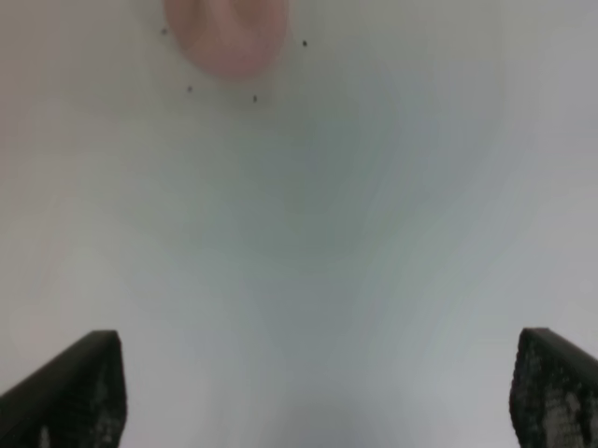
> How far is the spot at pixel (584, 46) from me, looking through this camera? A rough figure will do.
Roughly 32 centimetres from the viewpoint.
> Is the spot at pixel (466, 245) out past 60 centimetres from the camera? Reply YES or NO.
NO
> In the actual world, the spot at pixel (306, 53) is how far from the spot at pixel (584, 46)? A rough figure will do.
I'd say 15 centimetres.
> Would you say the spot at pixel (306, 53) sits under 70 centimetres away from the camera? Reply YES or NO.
YES
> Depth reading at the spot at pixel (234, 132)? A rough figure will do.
Close to 32 centimetres.
